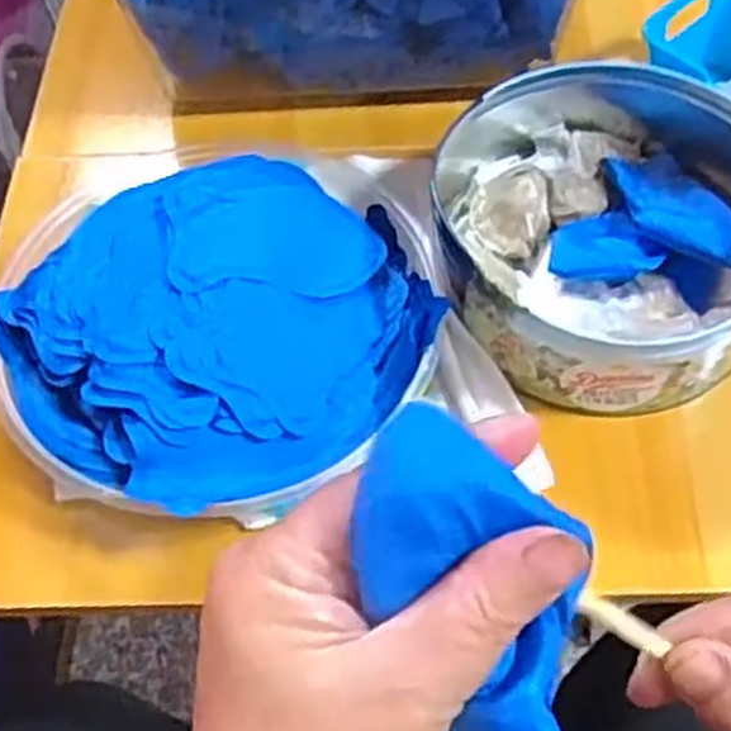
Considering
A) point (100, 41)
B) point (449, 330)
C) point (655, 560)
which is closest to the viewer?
point (655, 560)

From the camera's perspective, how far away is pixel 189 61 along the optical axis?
1.972ft

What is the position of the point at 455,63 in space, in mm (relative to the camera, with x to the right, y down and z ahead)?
(57, -190, 599)

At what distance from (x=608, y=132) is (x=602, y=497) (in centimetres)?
23.8

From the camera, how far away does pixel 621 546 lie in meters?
0.474

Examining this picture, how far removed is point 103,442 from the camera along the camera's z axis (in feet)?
1.564

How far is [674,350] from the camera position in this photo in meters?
0.458

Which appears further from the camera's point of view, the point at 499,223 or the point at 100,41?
the point at 100,41

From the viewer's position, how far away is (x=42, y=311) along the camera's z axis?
49.2 centimetres

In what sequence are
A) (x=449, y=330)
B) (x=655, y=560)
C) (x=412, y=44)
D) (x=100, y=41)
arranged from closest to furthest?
(x=655, y=560), (x=449, y=330), (x=412, y=44), (x=100, y=41)

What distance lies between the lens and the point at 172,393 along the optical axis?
0.469 meters

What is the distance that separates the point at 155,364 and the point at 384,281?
13.8 centimetres

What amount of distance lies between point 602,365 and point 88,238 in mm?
275

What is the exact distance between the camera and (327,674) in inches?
8.83

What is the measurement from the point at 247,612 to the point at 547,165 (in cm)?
39.6

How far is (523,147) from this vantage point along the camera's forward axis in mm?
585

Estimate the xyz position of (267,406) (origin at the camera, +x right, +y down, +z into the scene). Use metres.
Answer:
(-0.048, 0.020, 0.477)

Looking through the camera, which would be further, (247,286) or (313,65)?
(313,65)

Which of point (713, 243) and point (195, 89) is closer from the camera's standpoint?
point (713, 243)

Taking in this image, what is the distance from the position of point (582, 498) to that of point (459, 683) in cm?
27.6

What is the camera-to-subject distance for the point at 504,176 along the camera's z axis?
22.17 inches

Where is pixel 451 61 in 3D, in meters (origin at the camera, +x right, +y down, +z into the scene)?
(0.054, -0.191, 0.598)

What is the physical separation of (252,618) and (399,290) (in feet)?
1.051
